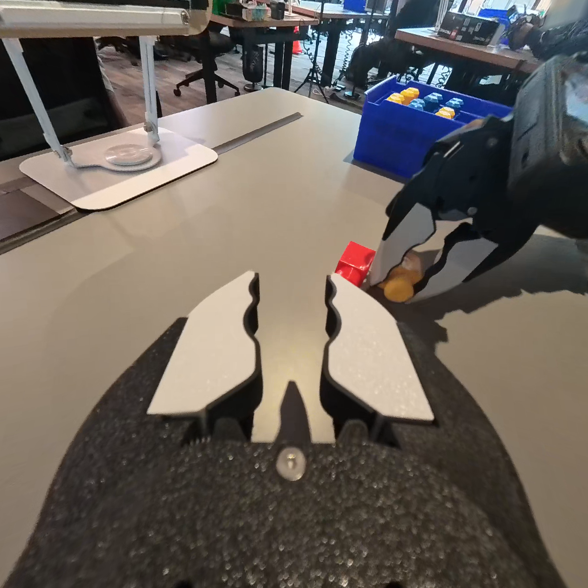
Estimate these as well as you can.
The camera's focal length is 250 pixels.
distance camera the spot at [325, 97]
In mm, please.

3100 mm

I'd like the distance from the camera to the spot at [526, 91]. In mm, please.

139 mm

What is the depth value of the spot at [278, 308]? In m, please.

0.245 m

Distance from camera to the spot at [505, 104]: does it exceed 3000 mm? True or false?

false

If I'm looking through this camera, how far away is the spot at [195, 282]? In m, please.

0.252 m

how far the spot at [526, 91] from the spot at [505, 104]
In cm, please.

193.0 cm

